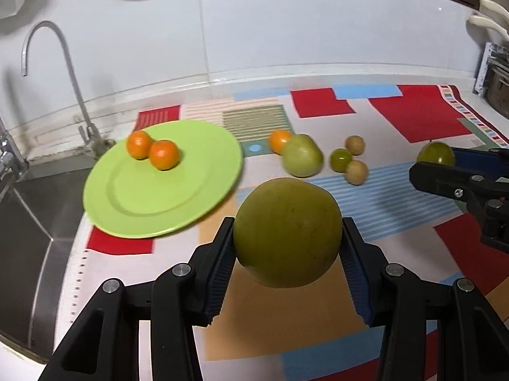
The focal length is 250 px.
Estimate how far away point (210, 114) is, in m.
0.416
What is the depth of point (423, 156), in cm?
14.7
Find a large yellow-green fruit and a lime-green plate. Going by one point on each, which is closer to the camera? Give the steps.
Large yellow-green fruit: at (289, 223), depth ~ 9.0 cm
Lime-green plate: at (131, 199), depth ~ 25.7 cm
Depths: 9.0 < 25.7
Closer: large yellow-green fruit
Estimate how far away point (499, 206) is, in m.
0.075
